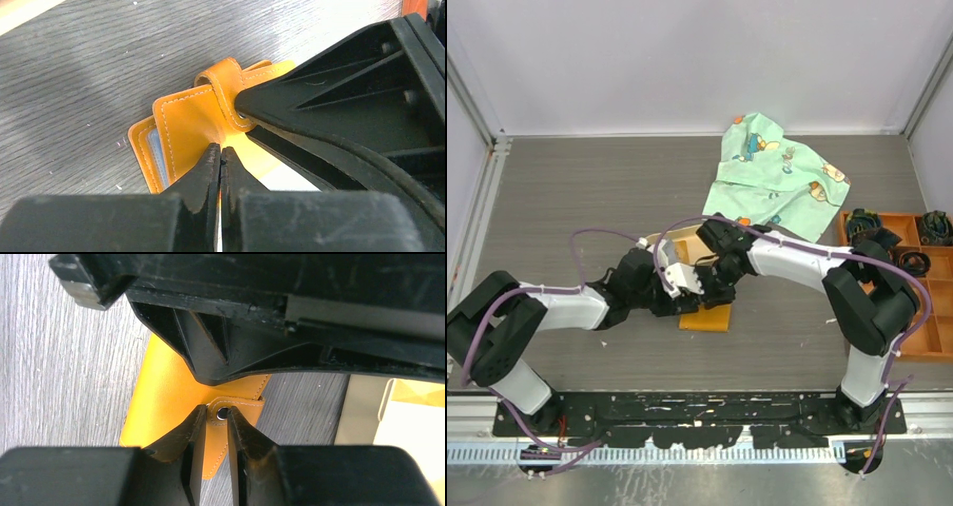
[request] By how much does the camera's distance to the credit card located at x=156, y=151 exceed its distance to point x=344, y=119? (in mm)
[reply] 27 millimeters
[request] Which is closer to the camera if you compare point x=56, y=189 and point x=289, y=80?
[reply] point x=56, y=189
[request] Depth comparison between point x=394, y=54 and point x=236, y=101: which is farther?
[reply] point x=236, y=101
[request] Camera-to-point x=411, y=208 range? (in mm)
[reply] 70 millimeters
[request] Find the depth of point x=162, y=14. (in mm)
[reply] 127 millimeters
